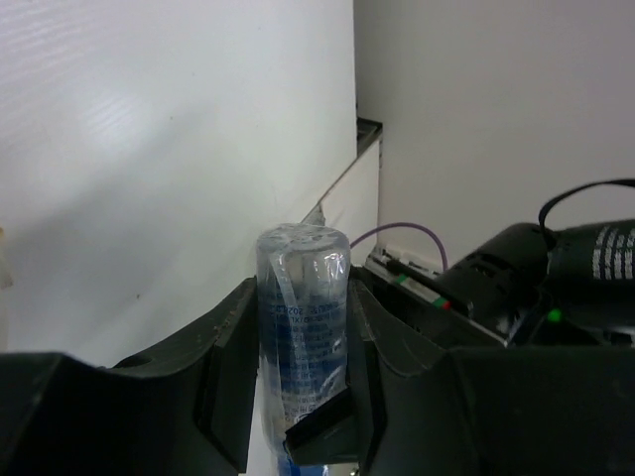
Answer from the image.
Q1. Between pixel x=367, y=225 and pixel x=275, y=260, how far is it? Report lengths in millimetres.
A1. roughly 677 mm

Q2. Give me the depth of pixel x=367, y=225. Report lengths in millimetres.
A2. roughly 800 mm

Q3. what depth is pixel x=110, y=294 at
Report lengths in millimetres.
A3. roughly 315 mm

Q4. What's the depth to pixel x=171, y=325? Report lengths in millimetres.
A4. roughly 393 mm

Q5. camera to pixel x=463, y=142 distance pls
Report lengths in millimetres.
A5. roughly 625 mm

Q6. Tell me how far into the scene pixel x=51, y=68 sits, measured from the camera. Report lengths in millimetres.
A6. roughly 225 mm

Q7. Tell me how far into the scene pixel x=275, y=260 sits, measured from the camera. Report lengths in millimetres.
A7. roughly 132 mm

